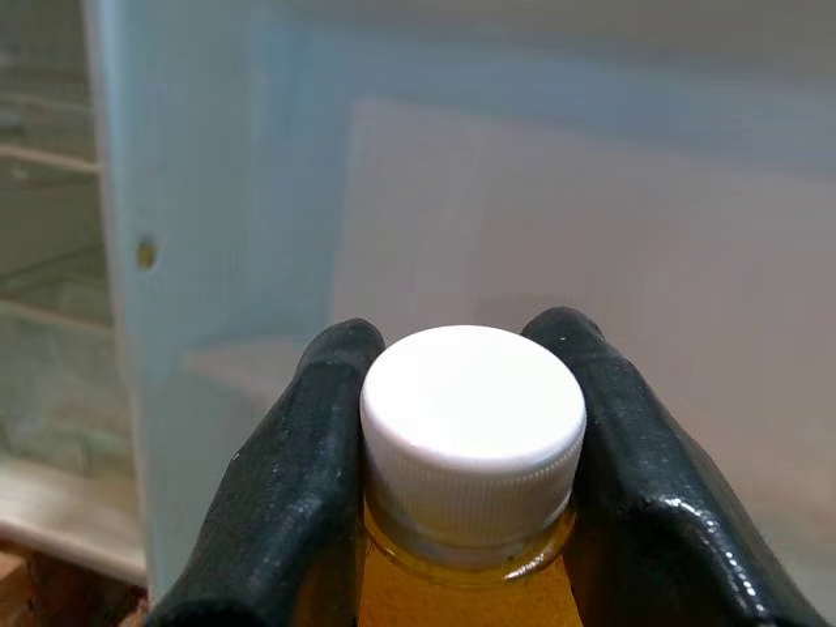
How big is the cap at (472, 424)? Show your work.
Physical span ≈ 3.1 cm
Edges: (472, 327), (472, 567)
Span in pixels = 567 − 327 = 240 px
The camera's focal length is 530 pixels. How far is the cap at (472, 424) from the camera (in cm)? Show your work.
Depth = focal length × physical span ÷ span in pixels = 530 × 3.1 ÷ 240 = 6.8 cm
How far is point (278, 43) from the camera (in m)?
0.240
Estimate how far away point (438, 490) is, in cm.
5.9
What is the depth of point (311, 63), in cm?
24.2
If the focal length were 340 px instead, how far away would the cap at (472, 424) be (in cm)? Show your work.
Depth = focal length × physical span ÷ span in pixels = 340 × 3.1 ÷ 240 = 4.4 cm
